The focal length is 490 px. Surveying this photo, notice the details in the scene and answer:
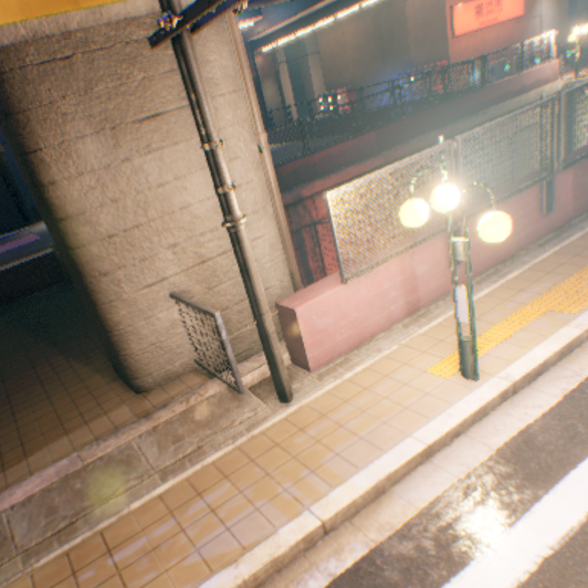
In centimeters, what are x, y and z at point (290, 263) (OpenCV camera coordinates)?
(-9, -46, 854)

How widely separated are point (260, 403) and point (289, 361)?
3.37 feet

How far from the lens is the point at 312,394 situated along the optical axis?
623cm

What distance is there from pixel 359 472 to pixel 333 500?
43cm

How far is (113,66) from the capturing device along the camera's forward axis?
19.9ft

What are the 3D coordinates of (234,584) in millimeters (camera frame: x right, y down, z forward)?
(-505, 2456, 3793)

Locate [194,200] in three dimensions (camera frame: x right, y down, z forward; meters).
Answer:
(-1.40, -1.23, 6.90)

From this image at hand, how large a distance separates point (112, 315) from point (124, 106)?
2602 millimetres

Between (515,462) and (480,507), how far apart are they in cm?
69

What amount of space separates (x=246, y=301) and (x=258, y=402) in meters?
1.96

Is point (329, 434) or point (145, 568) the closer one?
point (145, 568)

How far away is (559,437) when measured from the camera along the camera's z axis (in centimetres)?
491

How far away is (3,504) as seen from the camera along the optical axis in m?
5.09

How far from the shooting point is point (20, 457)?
6062mm

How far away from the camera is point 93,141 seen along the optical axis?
6.04 metres

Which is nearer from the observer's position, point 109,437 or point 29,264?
point 109,437

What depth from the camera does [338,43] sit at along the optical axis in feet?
132

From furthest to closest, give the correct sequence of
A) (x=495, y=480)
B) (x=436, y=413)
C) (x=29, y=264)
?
(x=29, y=264) > (x=436, y=413) > (x=495, y=480)

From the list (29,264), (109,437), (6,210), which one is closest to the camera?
(109,437)

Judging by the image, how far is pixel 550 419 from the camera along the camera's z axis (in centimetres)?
518

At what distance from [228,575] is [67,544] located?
1948 millimetres

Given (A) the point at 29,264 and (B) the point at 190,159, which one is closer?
(B) the point at 190,159

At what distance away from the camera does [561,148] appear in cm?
855
